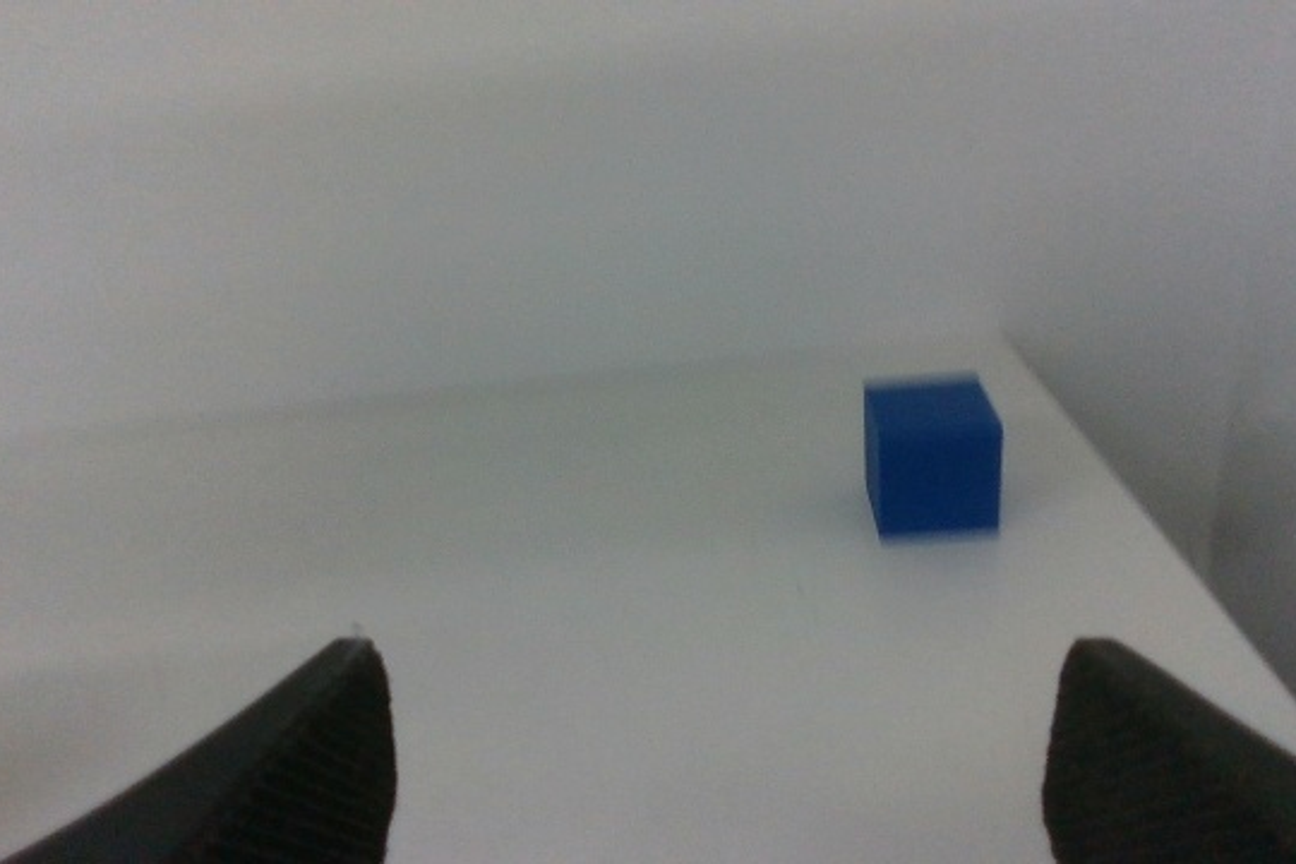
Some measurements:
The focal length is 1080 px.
What width must the gripper clear to close on the small matte deep-blue cube (centimeters)? Round it. Say it as you would aloud. Five centimetres.
